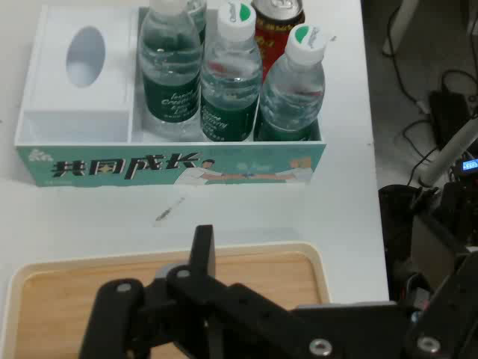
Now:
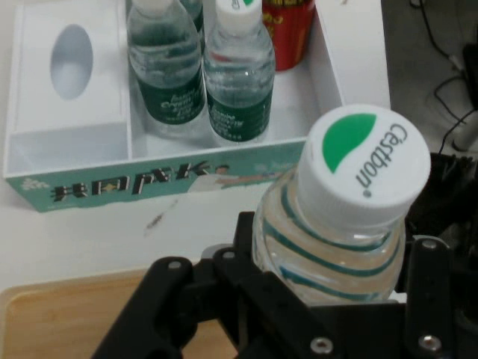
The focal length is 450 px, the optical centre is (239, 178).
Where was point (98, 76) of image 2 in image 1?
[108, 71]
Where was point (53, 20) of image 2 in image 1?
[72, 19]
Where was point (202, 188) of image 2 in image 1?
[188, 182]
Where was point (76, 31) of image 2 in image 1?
[92, 32]
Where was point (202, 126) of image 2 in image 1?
[194, 127]
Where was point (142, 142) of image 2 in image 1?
[139, 135]
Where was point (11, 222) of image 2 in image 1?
[11, 193]
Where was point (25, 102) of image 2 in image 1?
[40, 85]
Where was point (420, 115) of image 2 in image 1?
[387, 153]
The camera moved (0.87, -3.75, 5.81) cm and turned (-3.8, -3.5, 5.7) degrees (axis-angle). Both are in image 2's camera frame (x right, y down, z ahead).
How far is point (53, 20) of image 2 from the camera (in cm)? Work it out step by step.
Same point in image 1: (72, 19)
Lens distortion: small
Corrected for the turn = (72, 19) rotated by (3.8, 3.5, -5.7) degrees = (83, 5)
Shift in x = 83 - 53 = 30 px
Pixels from centre = 83 - 239 = -156 px
Depth = (focal length × move right - pixels from centre × move ahead) / shift = (450 × 0.87 - (-156) × 5.81) / 30 = (391.5 - (-906.36)) / 30 = 1297.86 / 30 = 43.3 cm
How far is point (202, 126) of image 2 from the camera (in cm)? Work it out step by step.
Same point in image 1: (194, 127)
Lens distortion: small
Corrected for the turn = (194, 127) rotated by (3.8, 3.5, -5.7) degrees = (215, 100)
Shift in y = 100 - 126 = -26 px
Pixels from centre = 100 - 178 = -78 px
Depth = (focal length × move down - pixels from centre × move ahead) / shift = (450 × (-3.75) - (-78) × 5.81) / (-26) = (-1687.5 - (-453.18)) / (-26) = -1234.32 / (-26) = 47.5 cm
